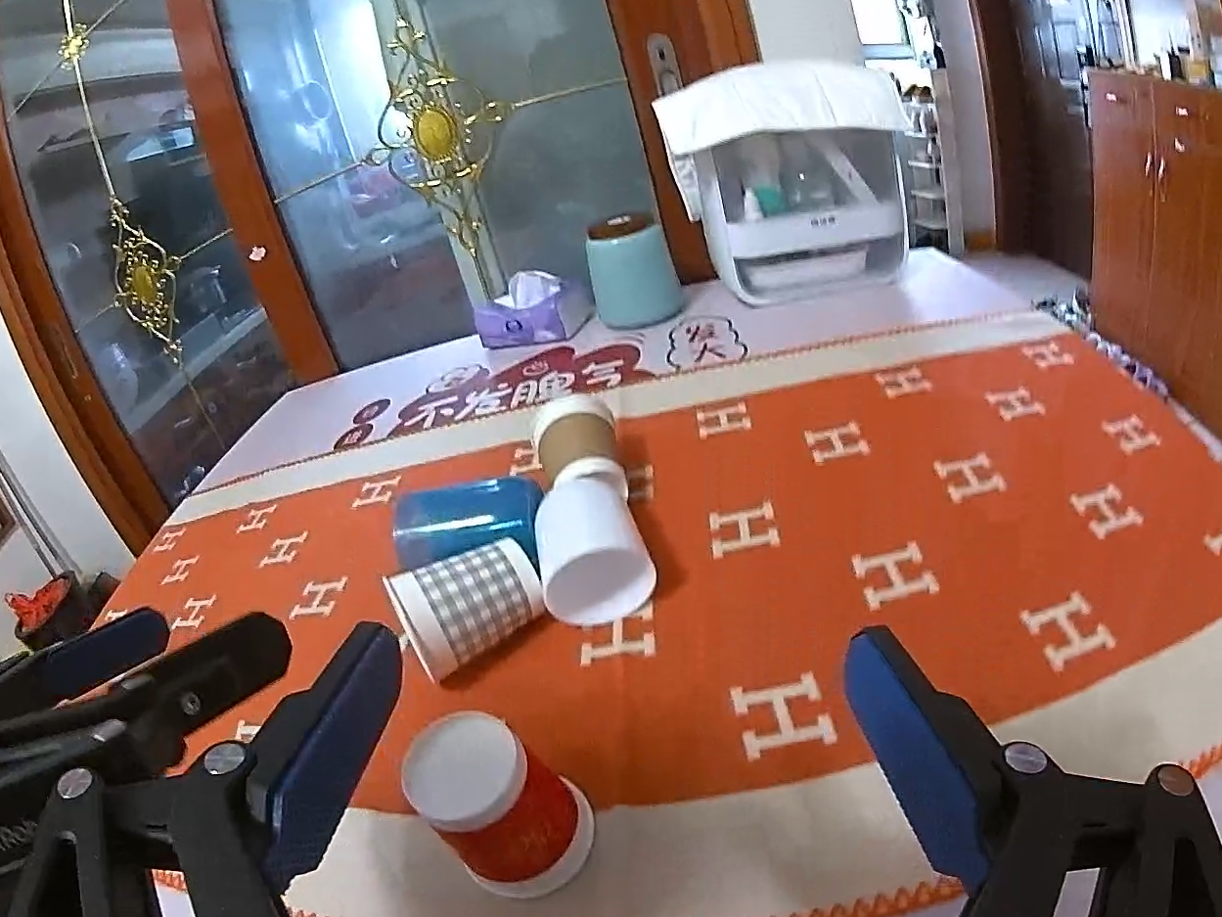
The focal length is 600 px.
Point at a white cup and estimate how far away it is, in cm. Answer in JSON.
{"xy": [599, 573], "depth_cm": 35.0}
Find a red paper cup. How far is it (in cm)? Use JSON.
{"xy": [512, 820], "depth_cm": 20.8}
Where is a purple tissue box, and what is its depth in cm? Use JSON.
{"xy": [561, 312], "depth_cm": 78.2}
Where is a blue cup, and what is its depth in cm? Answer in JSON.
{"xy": [436, 525], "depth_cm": 40.4}
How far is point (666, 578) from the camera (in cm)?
38.8
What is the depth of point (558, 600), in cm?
35.4
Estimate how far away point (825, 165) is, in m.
0.643
